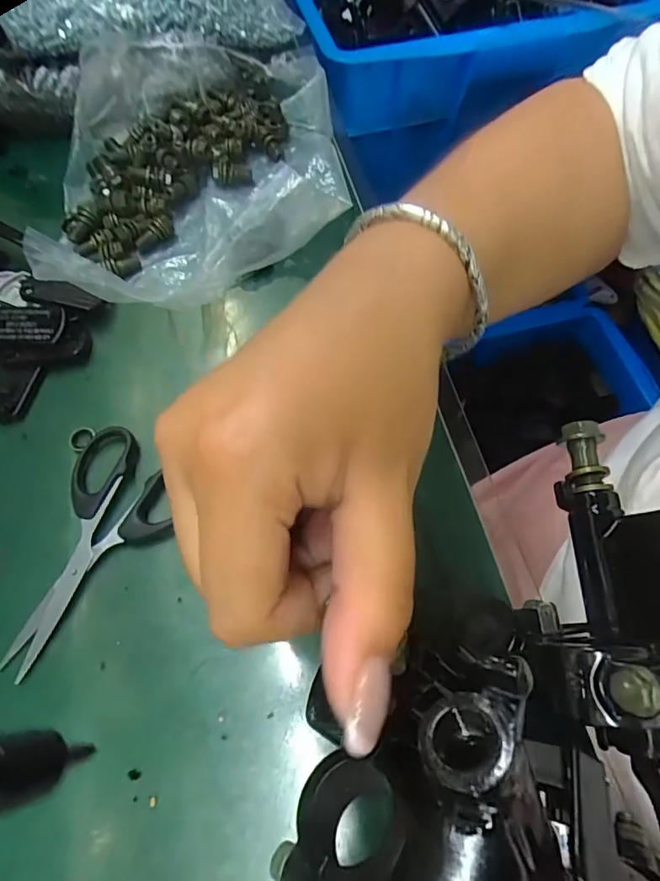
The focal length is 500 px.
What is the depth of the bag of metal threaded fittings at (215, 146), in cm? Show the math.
Edge pixels: (62, 184), (345, 184)
True size ≈ 19.8 cm
Apparent size = 345 − 62 = 283 px
Depth = focal length × true size / apparent size = 500 × 19.8 / 283 = 35.0 cm
